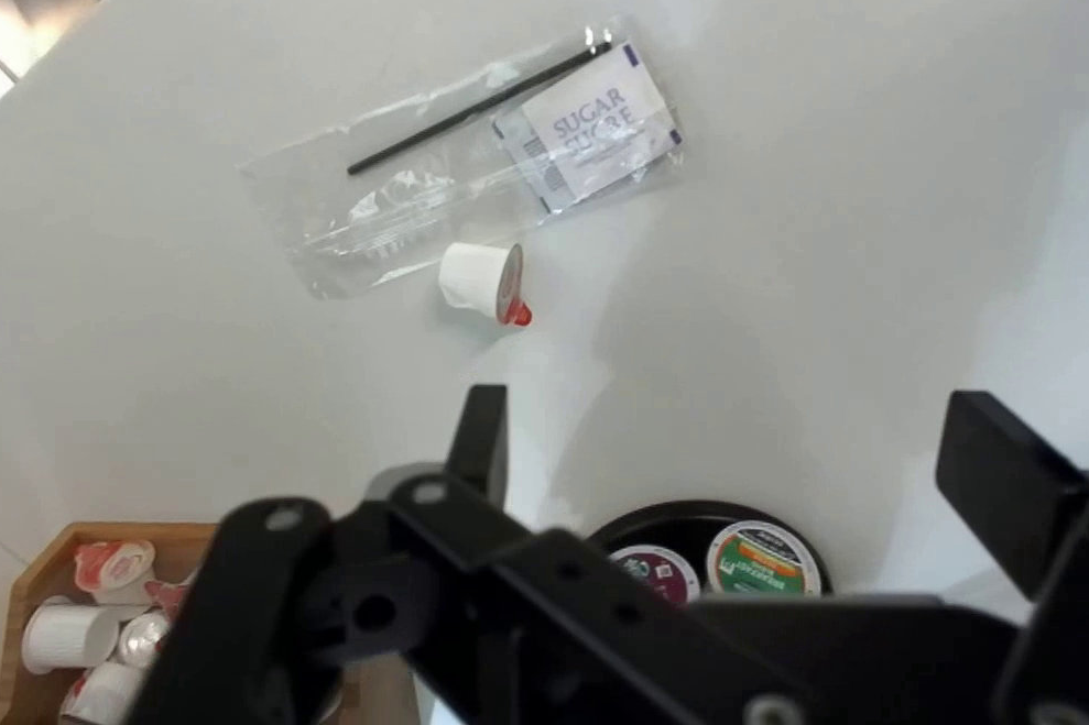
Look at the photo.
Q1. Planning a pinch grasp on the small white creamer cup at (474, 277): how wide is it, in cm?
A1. 3.5

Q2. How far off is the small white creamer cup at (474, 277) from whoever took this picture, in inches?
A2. 12.8

